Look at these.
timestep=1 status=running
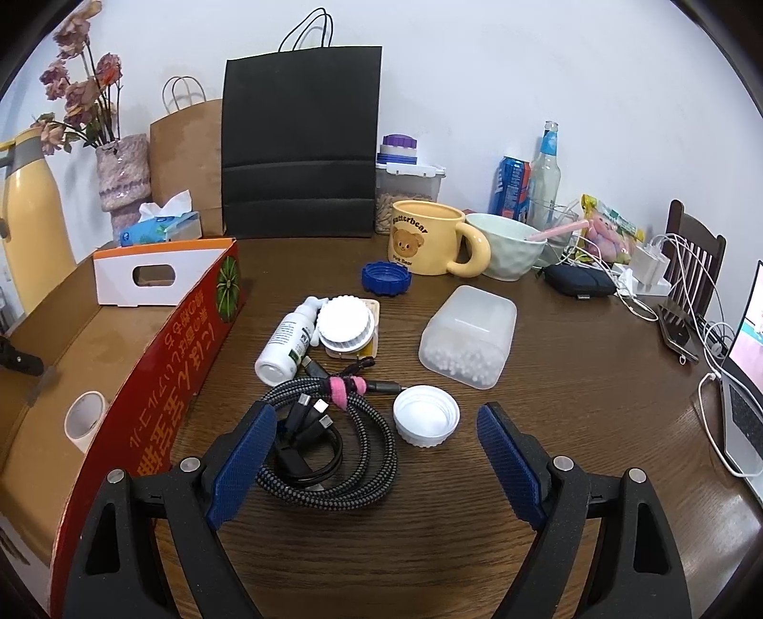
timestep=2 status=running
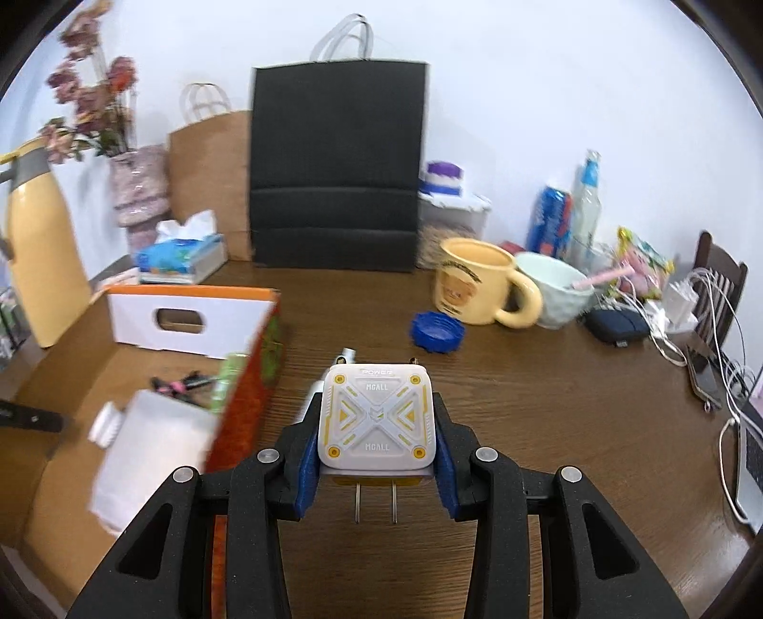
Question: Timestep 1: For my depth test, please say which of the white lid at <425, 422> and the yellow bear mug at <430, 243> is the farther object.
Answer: yellow bear mug

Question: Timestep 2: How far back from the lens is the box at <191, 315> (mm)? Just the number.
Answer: 248

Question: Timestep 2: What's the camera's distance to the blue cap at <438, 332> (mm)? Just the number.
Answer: 290

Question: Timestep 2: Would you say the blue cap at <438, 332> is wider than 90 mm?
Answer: no

